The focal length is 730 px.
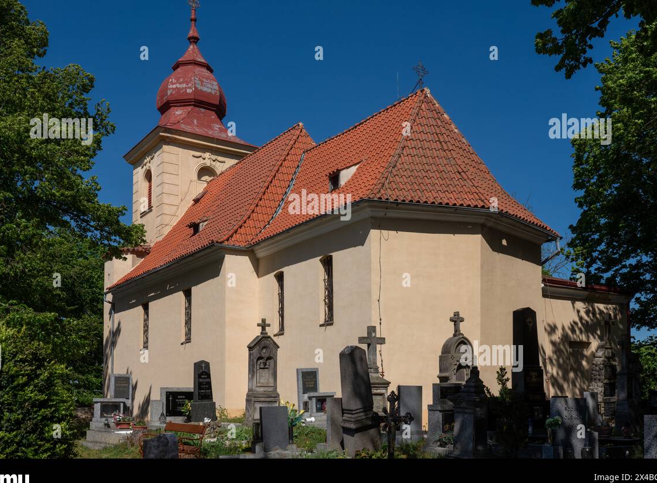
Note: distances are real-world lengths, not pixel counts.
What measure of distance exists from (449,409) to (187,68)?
79.9 ft

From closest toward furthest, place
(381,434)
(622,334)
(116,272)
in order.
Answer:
(381,434)
(622,334)
(116,272)

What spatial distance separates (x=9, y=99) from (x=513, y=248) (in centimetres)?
1385

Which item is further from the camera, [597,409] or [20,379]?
[597,409]

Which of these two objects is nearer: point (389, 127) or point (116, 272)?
point (389, 127)

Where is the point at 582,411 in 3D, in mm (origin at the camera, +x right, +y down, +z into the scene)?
(5309, 3565, 15306)

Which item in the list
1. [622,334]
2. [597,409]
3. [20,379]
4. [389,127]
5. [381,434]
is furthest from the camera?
[622,334]

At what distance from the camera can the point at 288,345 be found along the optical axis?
20.7 meters

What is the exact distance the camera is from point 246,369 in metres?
21.5

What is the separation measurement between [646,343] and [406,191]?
1481cm

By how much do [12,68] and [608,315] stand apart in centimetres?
1971

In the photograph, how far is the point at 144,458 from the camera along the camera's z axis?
25.7ft

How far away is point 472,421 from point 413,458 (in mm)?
1099

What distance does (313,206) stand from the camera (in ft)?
68.2

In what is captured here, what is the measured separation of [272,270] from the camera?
71.9 feet

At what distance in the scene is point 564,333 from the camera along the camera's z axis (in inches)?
890

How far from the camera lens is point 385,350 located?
1747 cm

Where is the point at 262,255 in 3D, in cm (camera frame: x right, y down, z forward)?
(-200, 42, 2219)

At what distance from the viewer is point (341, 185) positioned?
20.2 meters

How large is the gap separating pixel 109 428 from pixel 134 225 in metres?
6.22

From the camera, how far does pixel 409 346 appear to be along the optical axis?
58.1 ft

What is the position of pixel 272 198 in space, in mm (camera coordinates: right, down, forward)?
(-1845, -1406, 23792)
